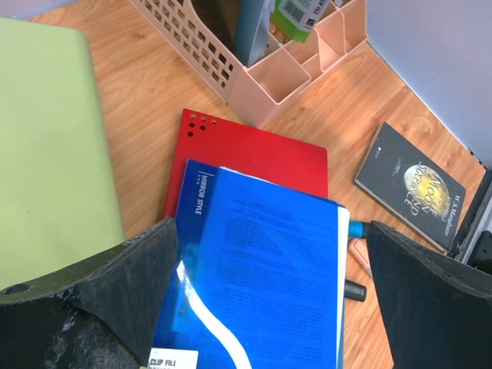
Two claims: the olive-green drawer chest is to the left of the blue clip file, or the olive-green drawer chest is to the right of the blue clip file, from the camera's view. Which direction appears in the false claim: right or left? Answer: right
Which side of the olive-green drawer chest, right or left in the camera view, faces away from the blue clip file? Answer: left
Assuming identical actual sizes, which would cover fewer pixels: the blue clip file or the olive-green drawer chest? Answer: the blue clip file
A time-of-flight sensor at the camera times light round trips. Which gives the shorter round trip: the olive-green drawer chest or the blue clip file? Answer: the olive-green drawer chest
